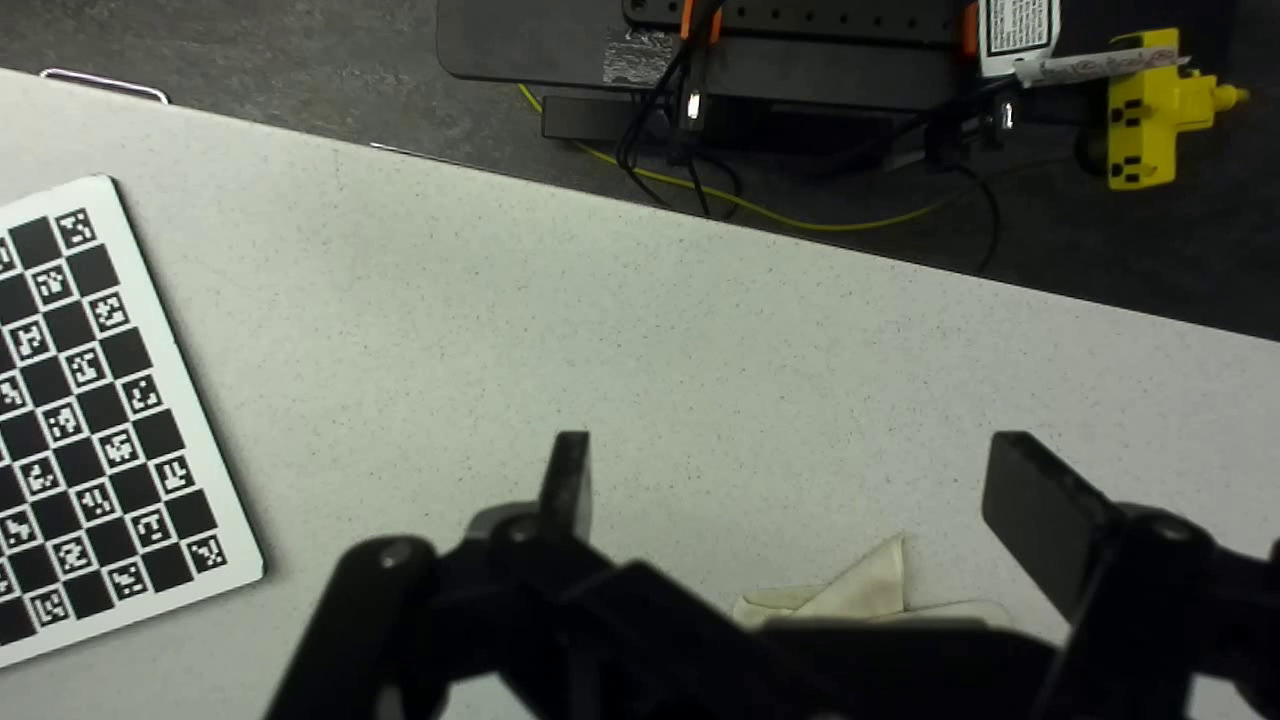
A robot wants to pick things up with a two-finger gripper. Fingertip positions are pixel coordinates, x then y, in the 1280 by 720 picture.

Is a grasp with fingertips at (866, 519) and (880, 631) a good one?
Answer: Yes

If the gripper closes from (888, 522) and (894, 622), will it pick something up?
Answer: Yes

